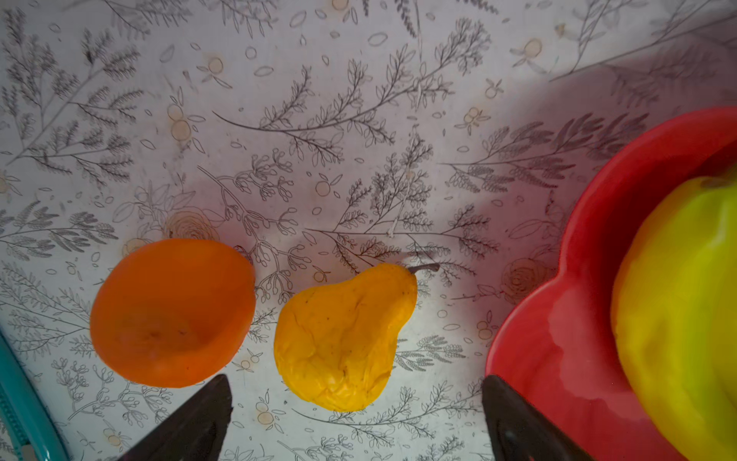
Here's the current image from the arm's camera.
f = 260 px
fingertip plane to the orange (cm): 3.0
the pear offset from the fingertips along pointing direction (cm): 2.7
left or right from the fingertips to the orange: left
